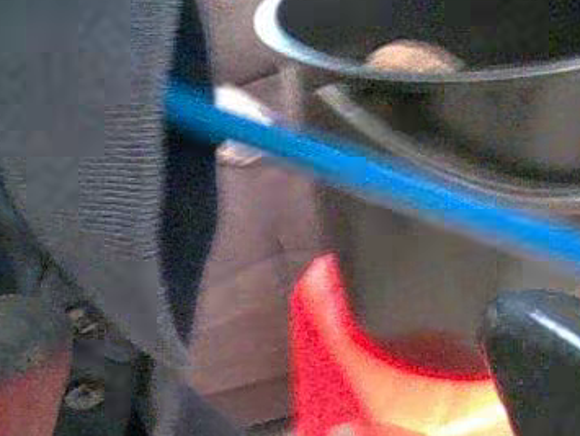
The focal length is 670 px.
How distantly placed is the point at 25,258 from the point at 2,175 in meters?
0.018

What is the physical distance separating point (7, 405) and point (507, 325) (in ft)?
0.222

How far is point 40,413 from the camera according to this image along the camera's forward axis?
82 mm

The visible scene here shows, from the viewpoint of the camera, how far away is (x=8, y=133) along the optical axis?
0.389ft

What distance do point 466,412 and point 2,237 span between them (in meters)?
0.472

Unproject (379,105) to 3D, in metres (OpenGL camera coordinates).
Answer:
(0.052, 0.066, -0.406)

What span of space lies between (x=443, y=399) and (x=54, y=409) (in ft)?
1.626

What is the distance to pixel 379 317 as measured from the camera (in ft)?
1.863

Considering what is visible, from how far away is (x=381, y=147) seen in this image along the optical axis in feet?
1.356

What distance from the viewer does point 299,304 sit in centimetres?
73.3

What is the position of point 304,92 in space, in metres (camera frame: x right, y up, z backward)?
(0.009, 0.085, -0.470)

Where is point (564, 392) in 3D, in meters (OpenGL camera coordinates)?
(0.033, -0.022, -0.082)

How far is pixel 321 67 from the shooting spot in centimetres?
42.5

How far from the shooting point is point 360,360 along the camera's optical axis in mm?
595

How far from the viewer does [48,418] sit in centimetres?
8.7

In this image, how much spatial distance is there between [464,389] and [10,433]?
521 millimetres

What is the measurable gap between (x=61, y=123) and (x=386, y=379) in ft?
1.632

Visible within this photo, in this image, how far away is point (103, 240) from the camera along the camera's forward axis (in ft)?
0.373
